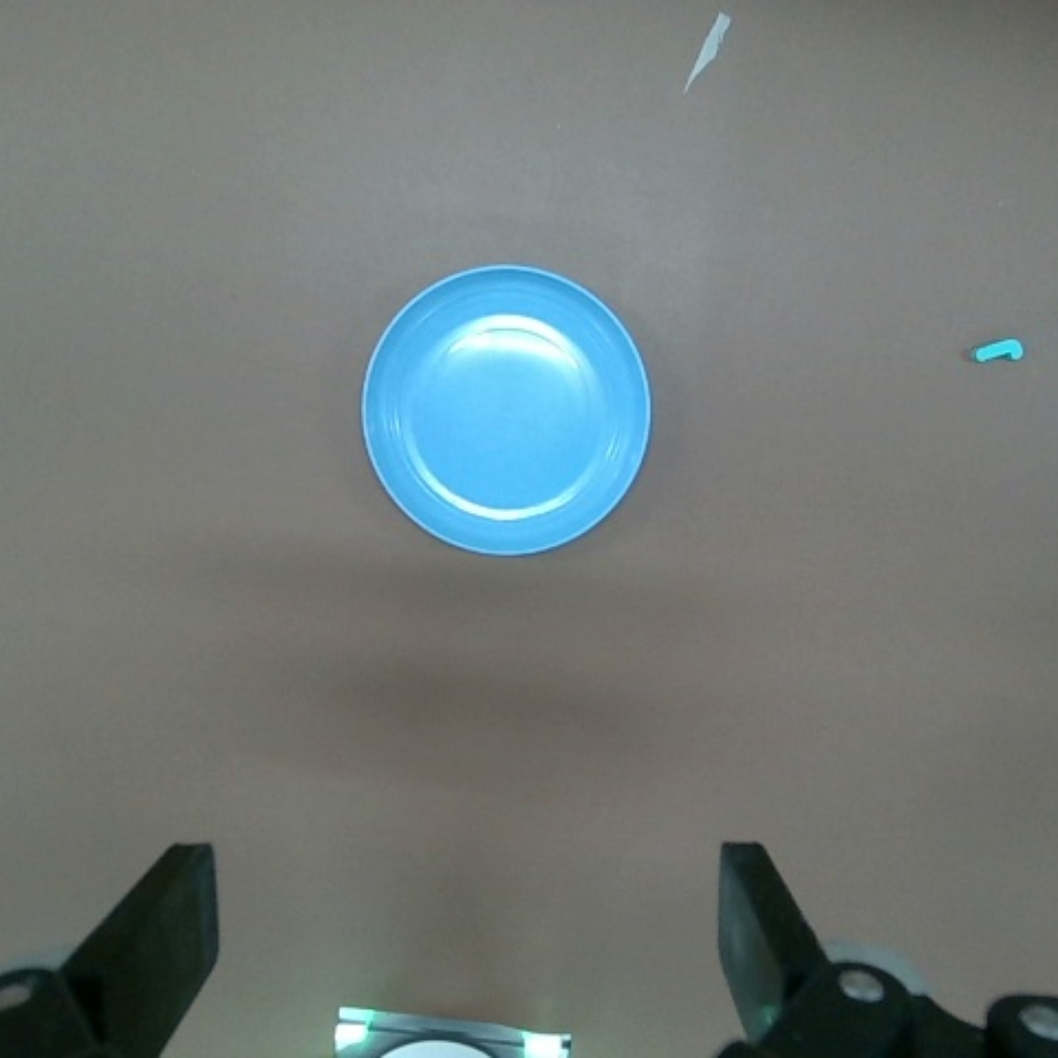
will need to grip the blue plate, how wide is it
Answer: Roughly 19.8 cm
